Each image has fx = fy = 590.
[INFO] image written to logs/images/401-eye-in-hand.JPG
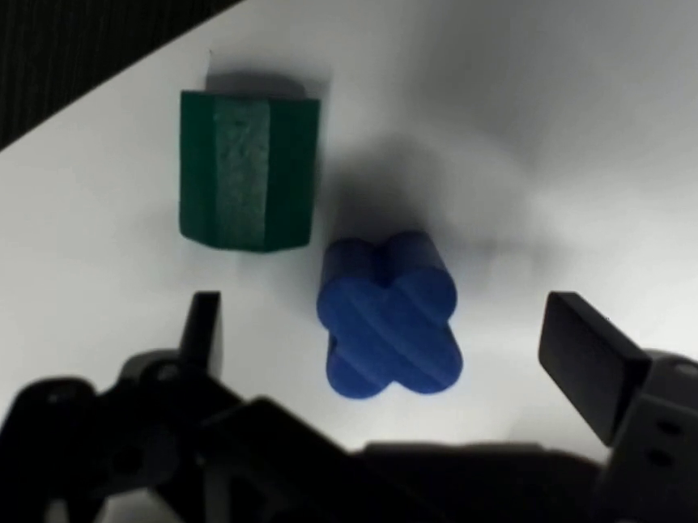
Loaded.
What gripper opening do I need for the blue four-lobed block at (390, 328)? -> Around 36 millimeters, I'd say.
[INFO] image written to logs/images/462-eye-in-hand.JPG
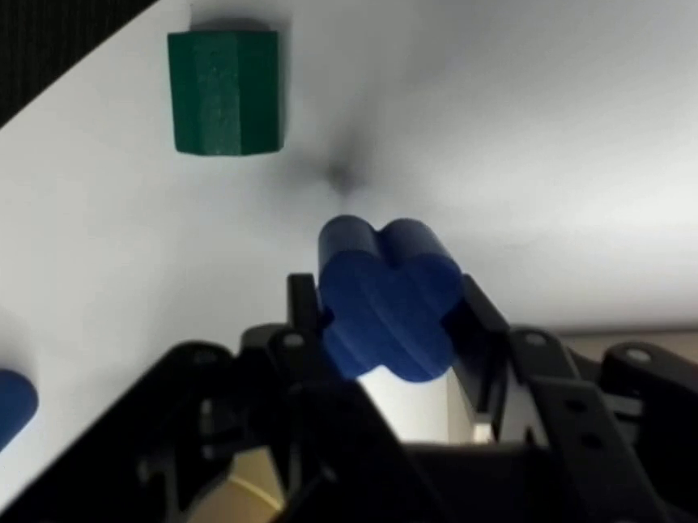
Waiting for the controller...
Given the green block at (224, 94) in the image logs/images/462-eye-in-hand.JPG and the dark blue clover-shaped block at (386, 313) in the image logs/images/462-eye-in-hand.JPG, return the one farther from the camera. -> The green block is deeper.
